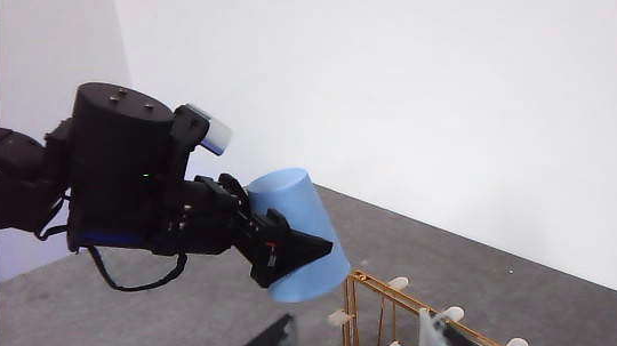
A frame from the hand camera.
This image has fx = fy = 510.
To center the gripper on the blue cup at <286, 191>, go left or right?
=> Left.
how far forward along the tool axis is the blue cup at <286, 191> relative to the finger tips
=> ~30.2cm.
